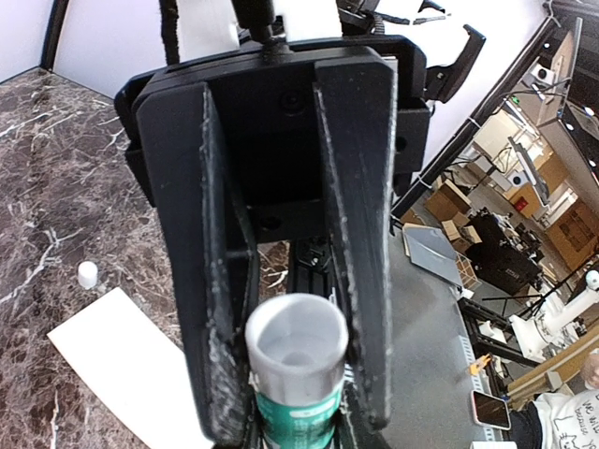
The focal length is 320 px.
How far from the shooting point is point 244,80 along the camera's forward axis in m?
0.073

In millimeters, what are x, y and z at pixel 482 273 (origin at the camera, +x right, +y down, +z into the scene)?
(2132, 533, 3136)

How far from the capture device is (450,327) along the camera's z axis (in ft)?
2.156

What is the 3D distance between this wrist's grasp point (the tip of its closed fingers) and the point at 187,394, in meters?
0.271

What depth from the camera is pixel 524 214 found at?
4.205 metres

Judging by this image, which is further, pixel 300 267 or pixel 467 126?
pixel 467 126

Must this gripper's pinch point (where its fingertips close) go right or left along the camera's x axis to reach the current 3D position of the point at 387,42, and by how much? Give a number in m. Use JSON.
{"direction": "right", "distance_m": 0.029}

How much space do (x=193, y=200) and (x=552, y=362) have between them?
1707 millimetres

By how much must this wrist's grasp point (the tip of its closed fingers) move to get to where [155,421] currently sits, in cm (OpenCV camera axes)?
(-13.9, 14.3, 17.0)

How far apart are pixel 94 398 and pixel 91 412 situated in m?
0.015

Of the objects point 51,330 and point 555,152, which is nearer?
point 51,330

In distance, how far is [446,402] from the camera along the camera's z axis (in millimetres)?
481

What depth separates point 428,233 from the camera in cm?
90.6

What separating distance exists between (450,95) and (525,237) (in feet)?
12.382

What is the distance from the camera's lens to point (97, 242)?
1.209 ft

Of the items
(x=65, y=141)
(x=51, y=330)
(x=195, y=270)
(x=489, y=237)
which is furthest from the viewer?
(x=489, y=237)

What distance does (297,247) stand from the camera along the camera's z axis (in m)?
0.573

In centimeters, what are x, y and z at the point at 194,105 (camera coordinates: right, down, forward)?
(-2.3, -2.8, 6.9)

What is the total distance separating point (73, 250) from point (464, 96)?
31.77 inches

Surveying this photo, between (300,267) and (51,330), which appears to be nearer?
(51,330)

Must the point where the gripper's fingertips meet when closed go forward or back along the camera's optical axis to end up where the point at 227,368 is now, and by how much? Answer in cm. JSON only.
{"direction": "back", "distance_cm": 3.7}

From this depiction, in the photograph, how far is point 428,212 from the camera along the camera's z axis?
140.01 inches

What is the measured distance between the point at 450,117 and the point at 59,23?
98.4 cm

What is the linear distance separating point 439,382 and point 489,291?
127.01 inches

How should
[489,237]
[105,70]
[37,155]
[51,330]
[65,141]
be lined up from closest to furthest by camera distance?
1. [51,330]
2. [37,155]
3. [65,141]
4. [105,70]
5. [489,237]

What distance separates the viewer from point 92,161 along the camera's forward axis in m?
0.455

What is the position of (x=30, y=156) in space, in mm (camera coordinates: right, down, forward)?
(-414, -110, 384)
